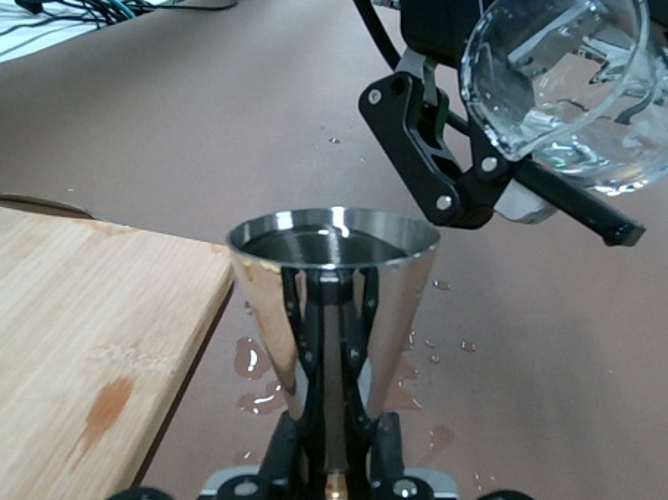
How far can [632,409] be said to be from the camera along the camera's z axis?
11.25 inches

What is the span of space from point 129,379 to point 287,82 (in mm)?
481

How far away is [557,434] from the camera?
0.27 m

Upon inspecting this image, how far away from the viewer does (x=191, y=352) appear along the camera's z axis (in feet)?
0.85

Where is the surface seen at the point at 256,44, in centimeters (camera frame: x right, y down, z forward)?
(-10.5, -27.8, 76.8)

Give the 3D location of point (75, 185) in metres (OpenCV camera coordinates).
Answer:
(-0.168, -0.042, 0.381)

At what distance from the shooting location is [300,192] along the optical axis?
0.42 meters

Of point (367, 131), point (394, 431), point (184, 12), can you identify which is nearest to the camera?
point (394, 431)

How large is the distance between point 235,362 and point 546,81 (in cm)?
18.4

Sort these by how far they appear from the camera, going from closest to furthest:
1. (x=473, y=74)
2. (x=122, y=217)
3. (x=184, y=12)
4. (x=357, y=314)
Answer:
(x=357, y=314)
(x=473, y=74)
(x=122, y=217)
(x=184, y=12)

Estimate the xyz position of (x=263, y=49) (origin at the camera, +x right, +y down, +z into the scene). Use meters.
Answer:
(-0.093, -0.267, 0.752)

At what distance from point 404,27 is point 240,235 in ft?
0.42

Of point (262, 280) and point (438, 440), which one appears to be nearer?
point (262, 280)

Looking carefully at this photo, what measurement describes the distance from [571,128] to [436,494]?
0.11 meters

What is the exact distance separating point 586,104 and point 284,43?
69.4 cm

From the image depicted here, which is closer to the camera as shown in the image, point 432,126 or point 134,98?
point 432,126

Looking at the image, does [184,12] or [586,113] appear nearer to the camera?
[586,113]

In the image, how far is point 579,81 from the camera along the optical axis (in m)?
0.16

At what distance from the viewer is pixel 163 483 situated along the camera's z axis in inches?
8.50

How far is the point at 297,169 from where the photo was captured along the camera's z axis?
0.46 m

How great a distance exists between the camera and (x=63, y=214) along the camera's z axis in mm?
340

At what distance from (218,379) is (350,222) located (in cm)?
15.2

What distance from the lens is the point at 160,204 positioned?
379mm
